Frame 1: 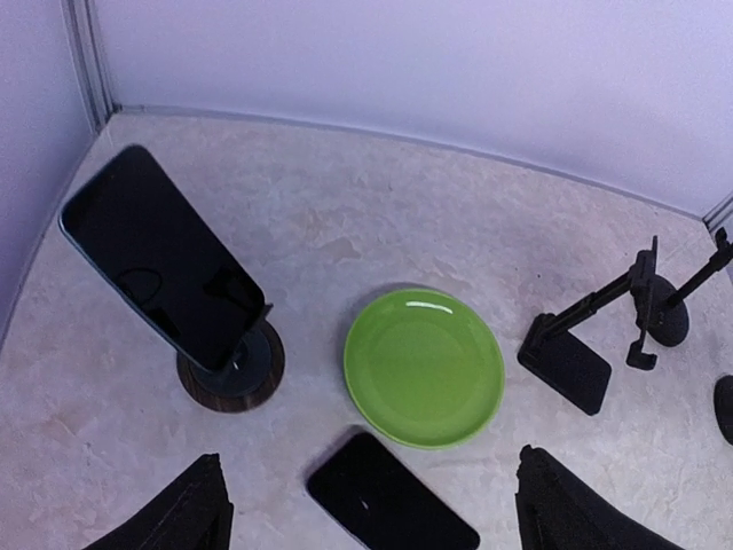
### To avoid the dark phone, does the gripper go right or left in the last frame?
right

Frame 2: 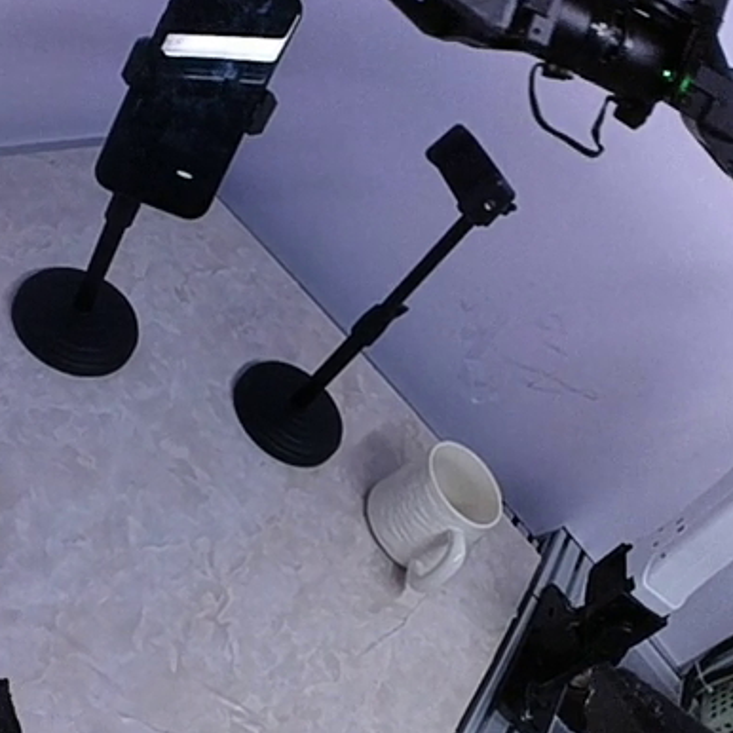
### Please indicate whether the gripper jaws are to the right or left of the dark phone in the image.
right

